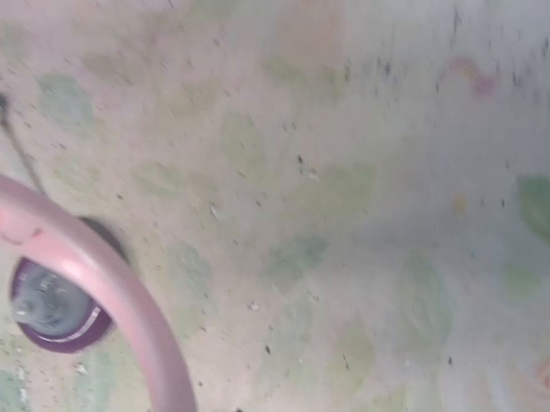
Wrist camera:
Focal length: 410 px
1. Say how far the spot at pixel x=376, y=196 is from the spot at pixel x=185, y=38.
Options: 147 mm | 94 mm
147 mm
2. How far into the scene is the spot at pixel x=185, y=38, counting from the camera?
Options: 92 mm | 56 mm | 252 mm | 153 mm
252 mm
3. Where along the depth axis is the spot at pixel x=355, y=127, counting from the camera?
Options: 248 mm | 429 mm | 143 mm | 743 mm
248 mm
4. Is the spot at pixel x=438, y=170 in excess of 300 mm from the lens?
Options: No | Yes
No
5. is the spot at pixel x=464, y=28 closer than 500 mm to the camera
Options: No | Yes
Yes
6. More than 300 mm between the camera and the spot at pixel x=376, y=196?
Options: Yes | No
No
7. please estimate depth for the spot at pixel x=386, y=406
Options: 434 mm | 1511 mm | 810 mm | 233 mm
233 mm
